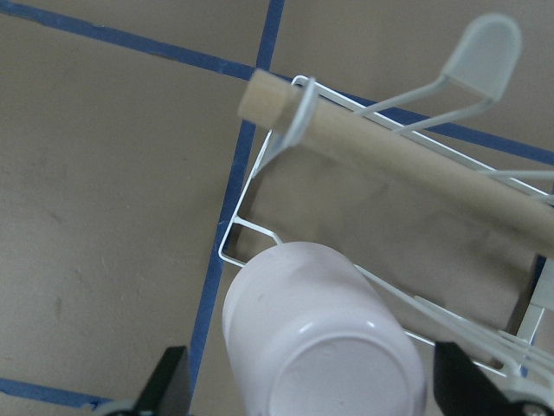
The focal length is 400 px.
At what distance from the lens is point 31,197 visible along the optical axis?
0.847ft

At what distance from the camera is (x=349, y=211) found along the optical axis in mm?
279

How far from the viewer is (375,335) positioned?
11.9 cm

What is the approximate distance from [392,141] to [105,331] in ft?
0.76

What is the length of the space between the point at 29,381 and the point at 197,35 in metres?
0.25

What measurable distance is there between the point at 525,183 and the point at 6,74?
359 mm

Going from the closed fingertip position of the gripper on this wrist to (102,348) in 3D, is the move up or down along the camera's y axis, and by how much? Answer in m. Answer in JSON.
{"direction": "down", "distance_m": 0.035}

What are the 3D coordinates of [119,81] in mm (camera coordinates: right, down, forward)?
(-104, -82, 263)

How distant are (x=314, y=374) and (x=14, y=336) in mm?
232

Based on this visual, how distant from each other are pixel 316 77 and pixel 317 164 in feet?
0.19

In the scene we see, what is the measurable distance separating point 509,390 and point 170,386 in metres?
0.26

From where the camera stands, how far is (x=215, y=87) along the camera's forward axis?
269 millimetres

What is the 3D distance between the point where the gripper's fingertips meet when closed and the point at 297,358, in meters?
0.04

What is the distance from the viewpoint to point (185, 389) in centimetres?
14.0

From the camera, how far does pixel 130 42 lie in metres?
0.26

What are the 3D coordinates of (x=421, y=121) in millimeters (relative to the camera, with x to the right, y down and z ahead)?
(100, -60, 281)

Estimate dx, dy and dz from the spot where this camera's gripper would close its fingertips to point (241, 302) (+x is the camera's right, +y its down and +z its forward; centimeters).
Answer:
(-2.7, -2.0, 0.0)

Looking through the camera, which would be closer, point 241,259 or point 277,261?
point 277,261

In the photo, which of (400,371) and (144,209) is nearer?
(400,371)

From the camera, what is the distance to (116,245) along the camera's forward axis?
0.866 feet

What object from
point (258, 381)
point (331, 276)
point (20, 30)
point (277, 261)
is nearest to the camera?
point (258, 381)

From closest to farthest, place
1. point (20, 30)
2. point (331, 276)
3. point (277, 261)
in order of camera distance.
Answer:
1. point (331, 276)
2. point (277, 261)
3. point (20, 30)

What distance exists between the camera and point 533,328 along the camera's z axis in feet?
0.95

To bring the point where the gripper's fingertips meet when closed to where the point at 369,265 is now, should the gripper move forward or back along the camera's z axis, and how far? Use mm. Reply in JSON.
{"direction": "forward", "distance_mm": 121}

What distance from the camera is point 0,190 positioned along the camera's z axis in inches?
10.10

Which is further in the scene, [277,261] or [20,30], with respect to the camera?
[20,30]

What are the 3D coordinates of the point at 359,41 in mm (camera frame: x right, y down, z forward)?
(56, -115, 278)
